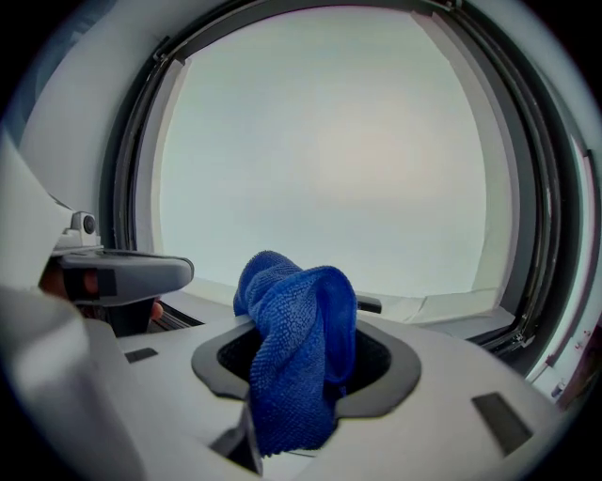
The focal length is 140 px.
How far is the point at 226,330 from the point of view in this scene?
65 mm

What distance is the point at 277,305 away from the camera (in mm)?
66

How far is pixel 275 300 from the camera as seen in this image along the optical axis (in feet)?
0.224

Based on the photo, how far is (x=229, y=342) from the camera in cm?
5.4

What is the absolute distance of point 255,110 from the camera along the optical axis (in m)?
0.211

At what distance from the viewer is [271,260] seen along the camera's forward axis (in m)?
0.101

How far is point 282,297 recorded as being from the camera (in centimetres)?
6.9

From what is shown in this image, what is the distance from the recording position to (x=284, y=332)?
0.199 ft

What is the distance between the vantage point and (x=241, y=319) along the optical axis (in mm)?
82
